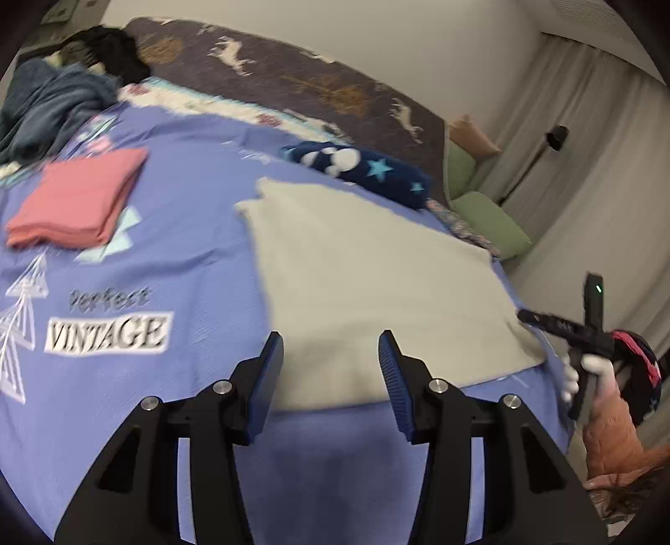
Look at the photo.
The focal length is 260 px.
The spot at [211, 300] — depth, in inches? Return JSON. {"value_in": 7.0}
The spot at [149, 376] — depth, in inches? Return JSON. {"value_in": 5.1}
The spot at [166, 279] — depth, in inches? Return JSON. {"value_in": 7.3}
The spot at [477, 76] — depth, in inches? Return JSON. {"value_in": 45.4}
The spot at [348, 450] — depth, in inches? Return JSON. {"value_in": 4.9}
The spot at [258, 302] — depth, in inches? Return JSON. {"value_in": 7.3}
